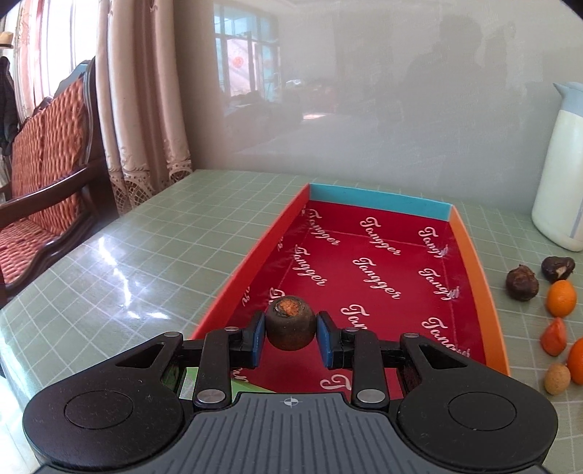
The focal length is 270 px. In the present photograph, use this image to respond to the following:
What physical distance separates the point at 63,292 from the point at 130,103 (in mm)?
410

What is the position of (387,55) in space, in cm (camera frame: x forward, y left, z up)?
(34.0, -15.7, 32.2)

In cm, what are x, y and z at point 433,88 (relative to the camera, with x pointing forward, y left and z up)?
(33.8, -23.2, 26.7)

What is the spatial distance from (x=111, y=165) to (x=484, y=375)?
2.184ft

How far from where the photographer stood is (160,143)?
0.52 metres

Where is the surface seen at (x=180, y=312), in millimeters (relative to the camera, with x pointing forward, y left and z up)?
(209, 91, -49)

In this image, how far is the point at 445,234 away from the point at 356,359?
0.23 metres

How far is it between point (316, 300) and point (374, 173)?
0.33m

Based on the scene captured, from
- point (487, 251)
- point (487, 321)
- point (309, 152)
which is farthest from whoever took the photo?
point (309, 152)

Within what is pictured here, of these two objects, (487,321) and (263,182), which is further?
(263,182)

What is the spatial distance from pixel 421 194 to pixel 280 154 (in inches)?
10.91

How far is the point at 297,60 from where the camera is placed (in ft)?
1.31

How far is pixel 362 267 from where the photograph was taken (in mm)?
249

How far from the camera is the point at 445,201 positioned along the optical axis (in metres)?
0.37

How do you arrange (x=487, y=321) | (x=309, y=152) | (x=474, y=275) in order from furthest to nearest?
(x=309, y=152) → (x=474, y=275) → (x=487, y=321)

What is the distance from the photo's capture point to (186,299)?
0.22m

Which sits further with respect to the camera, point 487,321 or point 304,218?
point 304,218

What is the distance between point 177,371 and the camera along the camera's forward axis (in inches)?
3.14

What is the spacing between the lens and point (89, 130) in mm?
503

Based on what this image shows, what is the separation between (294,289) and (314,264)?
3.9cm

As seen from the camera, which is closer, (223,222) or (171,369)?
(171,369)

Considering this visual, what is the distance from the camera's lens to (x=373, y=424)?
5.0 centimetres

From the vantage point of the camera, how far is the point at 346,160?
1.541 feet
